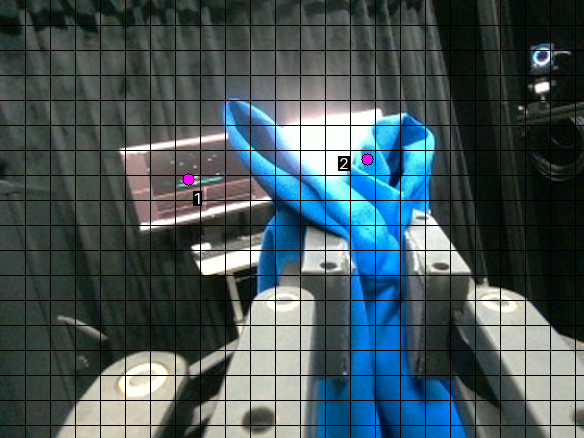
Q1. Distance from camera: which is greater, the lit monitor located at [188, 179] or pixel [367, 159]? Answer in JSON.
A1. {"result": "lit monitor located at [188, 179]"}

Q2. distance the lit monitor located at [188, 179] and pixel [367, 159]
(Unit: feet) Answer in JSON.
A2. {"result_ft": 5.4}

